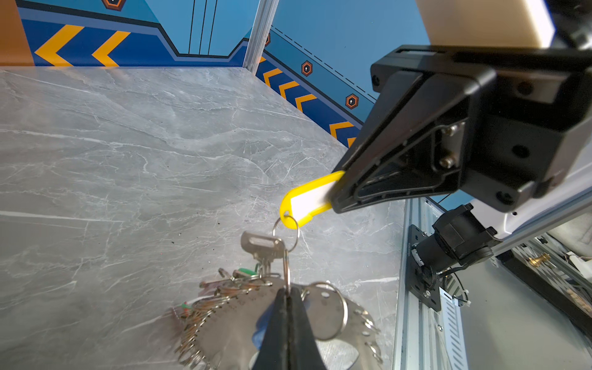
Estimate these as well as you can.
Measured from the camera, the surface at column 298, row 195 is 111 millimetres away.
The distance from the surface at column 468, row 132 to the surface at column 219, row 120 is 467 millimetres.
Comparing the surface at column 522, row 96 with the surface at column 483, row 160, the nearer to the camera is the surface at column 522, row 96.
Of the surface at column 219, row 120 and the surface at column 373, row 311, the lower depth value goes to the surface at column 373, row 311.
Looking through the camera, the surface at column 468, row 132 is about 103 millimetres away.
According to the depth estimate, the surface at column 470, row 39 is 104 millimetres from the camera.
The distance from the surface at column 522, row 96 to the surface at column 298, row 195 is 107 millimetres.
